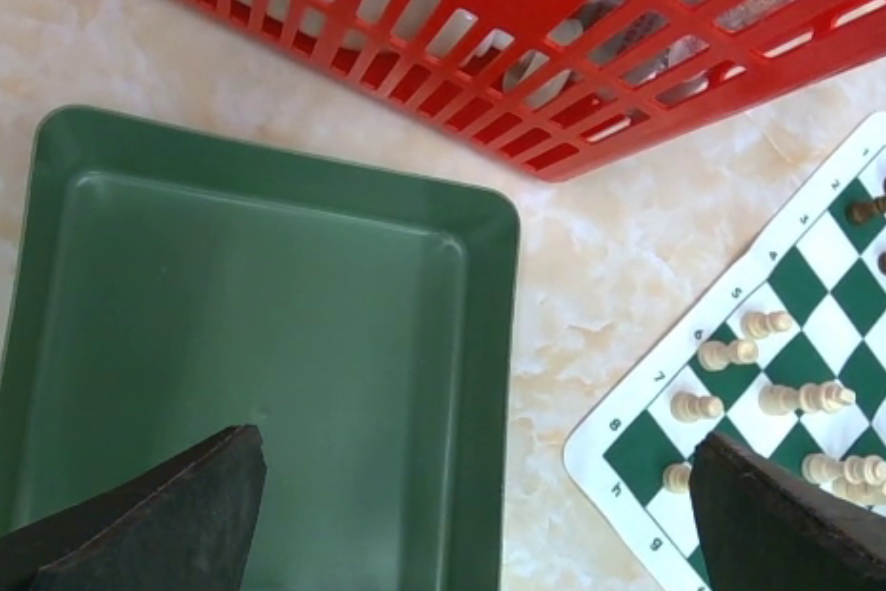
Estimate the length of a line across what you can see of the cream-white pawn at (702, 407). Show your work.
True size ≈ 2.6 cm
Opposite edges: (671, 407), (723, 407)
Size in the image = 723 - 671 = 52 px
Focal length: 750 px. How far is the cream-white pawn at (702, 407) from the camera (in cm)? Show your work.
Depth = focal length * true size / size in the image = 750 * 2.6 / 52 = 37.5 cm
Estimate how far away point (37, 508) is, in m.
0.289
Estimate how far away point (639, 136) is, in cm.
29.8
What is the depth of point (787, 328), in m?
0.406
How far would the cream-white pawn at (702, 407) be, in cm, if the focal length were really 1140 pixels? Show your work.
Depth = focal length * true size / size in the image = 1140 * 2.6 / 52 = 57.0 cm
